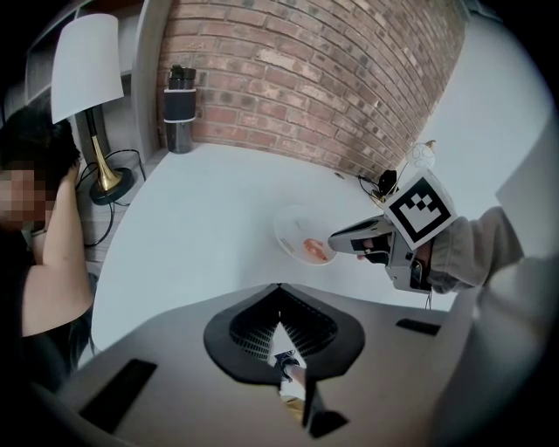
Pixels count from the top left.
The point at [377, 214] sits 48 cm from the camera.
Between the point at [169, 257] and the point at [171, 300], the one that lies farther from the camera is the point at [169, 257].
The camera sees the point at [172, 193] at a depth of 23 cm.
